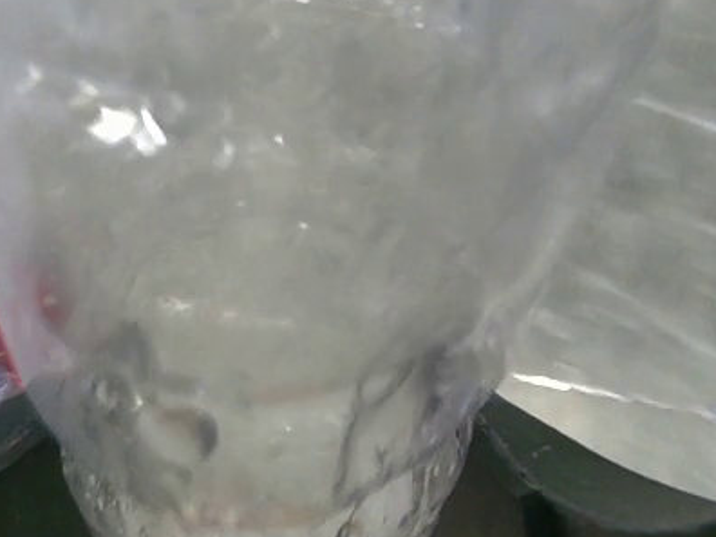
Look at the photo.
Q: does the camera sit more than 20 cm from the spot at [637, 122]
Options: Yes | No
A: Yes
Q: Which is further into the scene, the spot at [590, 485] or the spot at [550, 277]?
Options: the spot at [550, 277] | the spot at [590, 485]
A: the spot at [550, 277]
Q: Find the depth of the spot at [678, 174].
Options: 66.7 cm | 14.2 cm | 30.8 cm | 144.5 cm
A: 30.8 cm
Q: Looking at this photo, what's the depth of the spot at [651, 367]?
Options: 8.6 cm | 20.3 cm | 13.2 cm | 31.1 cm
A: 31.1 cm
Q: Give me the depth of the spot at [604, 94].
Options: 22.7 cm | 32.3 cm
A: 32.3 cm
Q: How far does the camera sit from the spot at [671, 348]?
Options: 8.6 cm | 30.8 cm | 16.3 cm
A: 30.8 cm
